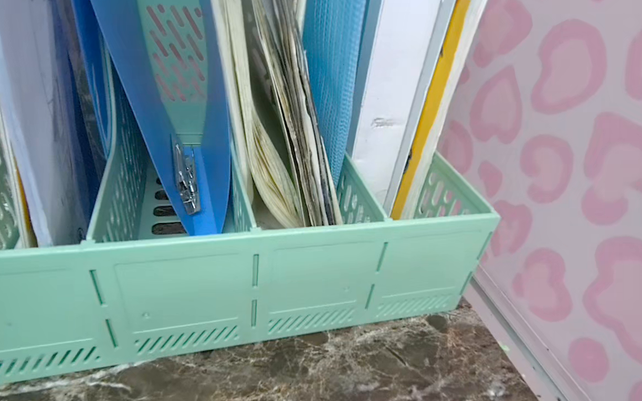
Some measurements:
**Question:** Say the depth of the point at (65, 343). (in cm)
**Answer:** About 20.1 cm.

**Question:** Report the depth value at the point at (294, 277). (in cm)
**Answer:** Maybe 22.3 cm.

**Question:** Which is nearer to the camera, would you say: the point at (132, 155) or the point at (105, 348)?
**Answer:** The point at (105, 348) sits closer.

**Question:** depth from camera for the point at (334, 95)
(in cm)
**Answer:** Close to 20.8 cm.

**Question:** What is the range offset of the point at (519, 147) behind the point at (400, 73) (cm)?
**Answer:** Roughly 11.6 cm.

